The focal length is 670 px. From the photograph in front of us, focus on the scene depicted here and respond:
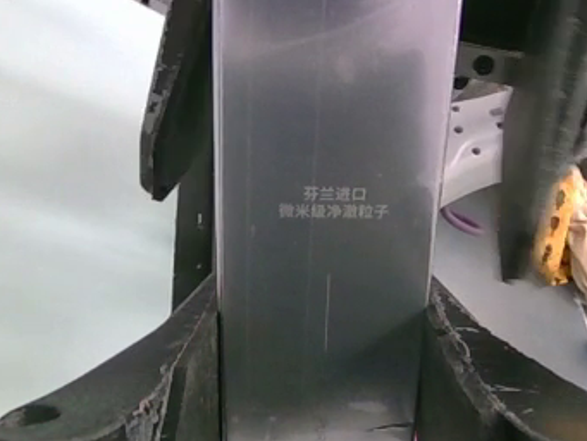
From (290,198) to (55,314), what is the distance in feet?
1.053

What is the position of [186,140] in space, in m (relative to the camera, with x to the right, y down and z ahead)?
(-0.023, -0.017, 0.146)

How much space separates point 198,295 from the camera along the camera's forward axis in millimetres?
131

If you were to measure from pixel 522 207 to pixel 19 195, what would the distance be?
368 mm

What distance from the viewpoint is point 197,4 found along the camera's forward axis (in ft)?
0.452

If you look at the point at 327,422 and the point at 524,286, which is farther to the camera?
the point at 524,286

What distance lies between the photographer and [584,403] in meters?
0.077

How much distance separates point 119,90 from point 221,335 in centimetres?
43.9

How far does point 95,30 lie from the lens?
0.549m

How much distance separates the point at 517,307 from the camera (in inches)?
28.10

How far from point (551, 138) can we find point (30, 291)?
0.342 meters

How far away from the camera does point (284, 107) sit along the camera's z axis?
109 millimetres

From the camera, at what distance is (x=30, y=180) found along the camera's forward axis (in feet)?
1.434

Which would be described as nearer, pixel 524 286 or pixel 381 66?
pixel 381 66

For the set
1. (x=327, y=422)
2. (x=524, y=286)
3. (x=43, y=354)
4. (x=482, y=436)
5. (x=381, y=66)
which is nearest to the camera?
(x=482, y=436)

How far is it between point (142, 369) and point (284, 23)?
0.184 feet

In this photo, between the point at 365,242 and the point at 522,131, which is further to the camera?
the point at 522,131

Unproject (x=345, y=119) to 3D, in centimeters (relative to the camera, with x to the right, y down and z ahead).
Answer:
(0.9, -1.7, 11.0)

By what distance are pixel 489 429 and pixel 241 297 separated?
2.21 inches

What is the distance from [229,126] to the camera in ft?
0.364

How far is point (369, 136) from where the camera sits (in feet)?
0.364

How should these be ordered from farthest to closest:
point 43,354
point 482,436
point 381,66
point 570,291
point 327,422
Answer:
point 570,291 > point 43,354 > point 327,422 > point 381,66 > point 482,436

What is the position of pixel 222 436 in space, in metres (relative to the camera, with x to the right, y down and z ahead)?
(-0.013, 0.042, 0.131)
